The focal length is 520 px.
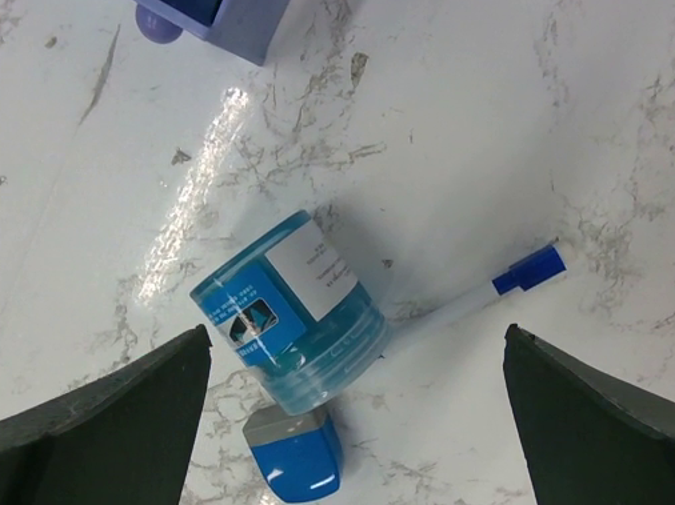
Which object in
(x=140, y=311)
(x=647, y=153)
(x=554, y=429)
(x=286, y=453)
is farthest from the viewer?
(x=140, y=311)

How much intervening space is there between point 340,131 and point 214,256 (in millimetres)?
94

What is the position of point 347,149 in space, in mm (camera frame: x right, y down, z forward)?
(5, -50, 258)

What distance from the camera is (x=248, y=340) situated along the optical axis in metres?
0.217

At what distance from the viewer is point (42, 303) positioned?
301 millimetres

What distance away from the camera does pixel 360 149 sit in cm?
25.7

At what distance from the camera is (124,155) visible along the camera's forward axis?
276 mm

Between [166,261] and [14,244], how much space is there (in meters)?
0.089

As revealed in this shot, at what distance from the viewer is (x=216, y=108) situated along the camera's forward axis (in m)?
0.264

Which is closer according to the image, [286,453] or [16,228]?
[286,453]

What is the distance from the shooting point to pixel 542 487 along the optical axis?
0.116m

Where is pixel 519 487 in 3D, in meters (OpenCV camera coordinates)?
(0.101, 0.130, 0.279)

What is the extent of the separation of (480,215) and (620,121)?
0.249 ft

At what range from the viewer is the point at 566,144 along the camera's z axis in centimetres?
24.1

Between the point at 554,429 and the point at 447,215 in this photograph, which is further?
the point at 447,215

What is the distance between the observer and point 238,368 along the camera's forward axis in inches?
11.44

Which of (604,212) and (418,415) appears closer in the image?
(604,212)

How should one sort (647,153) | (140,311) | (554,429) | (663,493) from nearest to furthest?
(663,493), (554,429), (647,153), (140,311)

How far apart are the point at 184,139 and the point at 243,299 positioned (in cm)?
10.3

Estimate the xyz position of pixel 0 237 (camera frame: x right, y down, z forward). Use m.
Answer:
(-0.187, -0.008, 0.297)

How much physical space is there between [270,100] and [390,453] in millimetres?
199

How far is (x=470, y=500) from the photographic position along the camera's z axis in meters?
0.285

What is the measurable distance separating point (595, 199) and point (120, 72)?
9.51 inches
